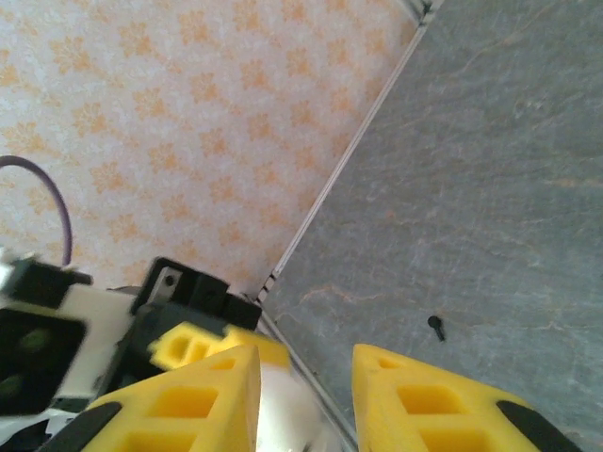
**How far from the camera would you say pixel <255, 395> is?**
About 0.085 metres

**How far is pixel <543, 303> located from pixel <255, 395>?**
About 0.399 metres

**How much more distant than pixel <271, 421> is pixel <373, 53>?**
About 0.671 metres

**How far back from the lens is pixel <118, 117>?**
About 0.591 metres

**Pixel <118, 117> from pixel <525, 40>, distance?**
About 0.634 metres

